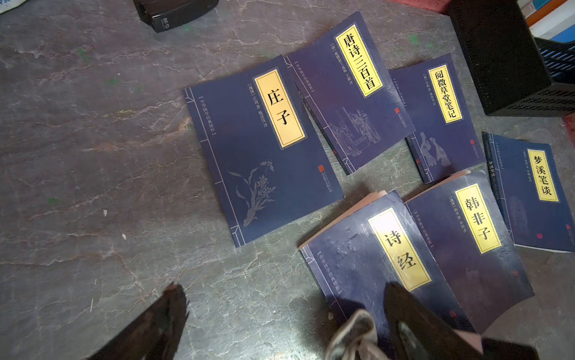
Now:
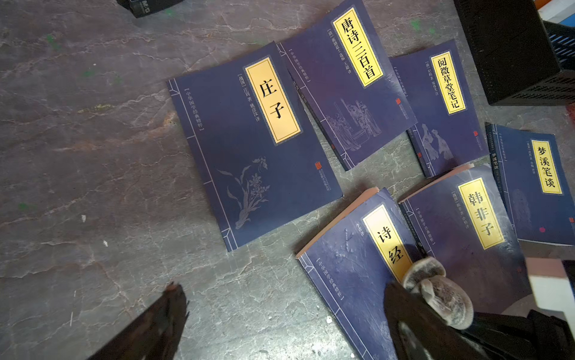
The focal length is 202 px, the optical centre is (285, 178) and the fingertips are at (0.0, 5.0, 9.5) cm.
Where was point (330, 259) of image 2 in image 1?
[331, 254]
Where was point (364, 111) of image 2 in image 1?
[364, 119]
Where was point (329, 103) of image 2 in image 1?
[331, 111]
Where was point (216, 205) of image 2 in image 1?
[225, 204]
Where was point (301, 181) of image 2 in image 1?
[305, 183]
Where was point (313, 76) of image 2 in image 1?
[317, 87]
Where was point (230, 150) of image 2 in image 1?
[240, 153]
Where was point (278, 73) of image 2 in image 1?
[285, 83]
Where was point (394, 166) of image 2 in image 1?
[394, 172]
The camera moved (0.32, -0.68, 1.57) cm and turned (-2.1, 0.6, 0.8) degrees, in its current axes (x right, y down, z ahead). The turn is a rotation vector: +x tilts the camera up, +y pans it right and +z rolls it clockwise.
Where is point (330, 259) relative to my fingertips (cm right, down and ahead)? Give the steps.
In image 1: (331, 254)
Lens distortion: small, but non-square pixels can throw off triangulation
Depth ≈ 22.4 cm
Right of the camera ≈ 5.0 cm
Down from the camera ≈ 8.4 cm
Offset = (right, down, depth) - fingertips = (5.0, 8.4, 22.4) - (0.0, 5.0, 9.5) = (5.0, 3.4, 12.9) cm
Would closing now pinch that exact spot? no
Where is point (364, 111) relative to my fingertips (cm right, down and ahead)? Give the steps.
In image 1: (364, 119)
Lens distortion: small
With the camera's turn undone = (364, 119) rotated by (2.1, -0.6, -0.8) degrees = (362, 110)
Shift in x = 362 - 364 = -2 px, too small to triangulate
Depth ≈ 28.3 cm
Right of the camera ≈ 11.1 cm
Down from the camera ≈ -8.8 cm
Offset = (right, down, depth) - fingertips = (11.1, -8.8, 28.3) - (0.0, 5.0, 9.5) = (11.1, -13.8, 18.8) cm
Would closing now pinch that exact spot? no
